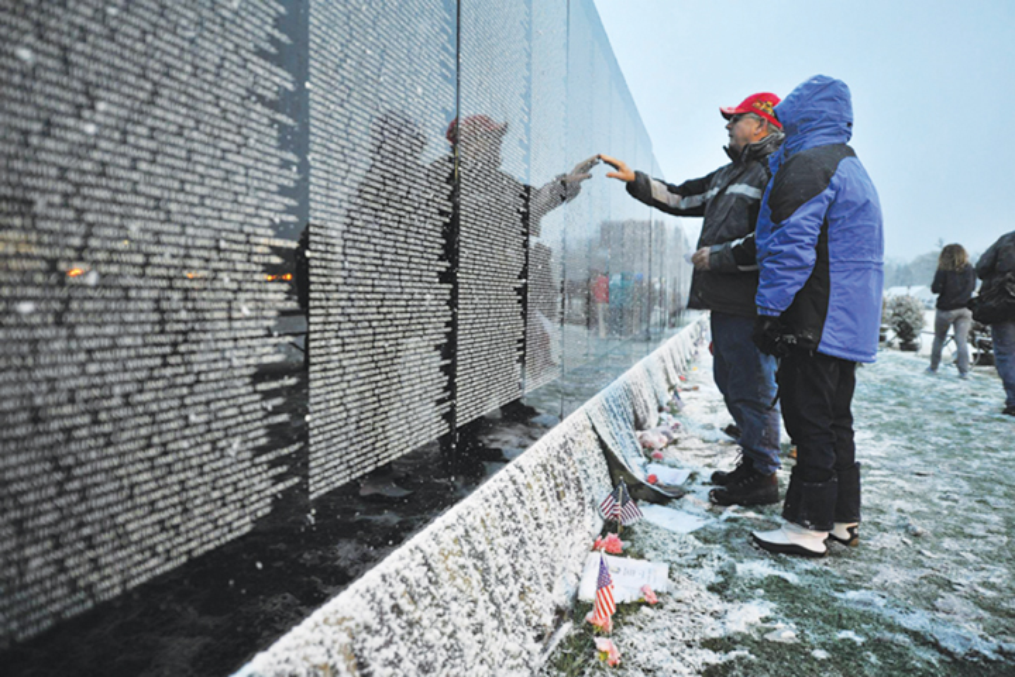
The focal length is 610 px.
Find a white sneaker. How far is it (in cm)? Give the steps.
Pixel: (792, 540)
Opposite edges: (752, 535), (826, 546)
Span in the image = √((826 - 752)² + (546 - 535)²) = 75 px
Real span ≈ 28.0 cm
Depth = focal length · real span / span in the image = 610 · 28.0 / 75 = 227.7 cm
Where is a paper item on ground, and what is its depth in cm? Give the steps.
Pixel: (623, 577)
Opposite edges: (581, 580), (668, 576)
Span in the image = √((668 - 581)² + (580 - 576)²) = 87 px
Real span ≈ 29.1 cm
Depth = focal length · real span / span in the image = 610 · 29.1 / 87 = 204.0 cm
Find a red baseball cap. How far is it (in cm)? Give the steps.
Pixel: (756, 107)
Opposite edges: (719, 109), (777, 105)
Span in the image = √((777 - 719)² + (109 - 105)²) = 58 px
Real span ≈ 26.1 cm
Depth = focal length · real span / span in the image = 610 · 26.1 / 58 = 274.5 cm
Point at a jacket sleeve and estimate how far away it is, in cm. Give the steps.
Pixel: (791, 233)
Opposite edges: (771, 315), (808, 160)
Span in the image = √((808 - 771)² + (315 - 160)²) = 159 px
Real span ≈ 56.7 cm
Depth = focal length · real span / span in the image = 610 · 56.7 / 159 = 217.5 cm
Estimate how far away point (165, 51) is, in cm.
95.4
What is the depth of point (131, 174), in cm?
92.6
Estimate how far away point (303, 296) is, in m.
1.14
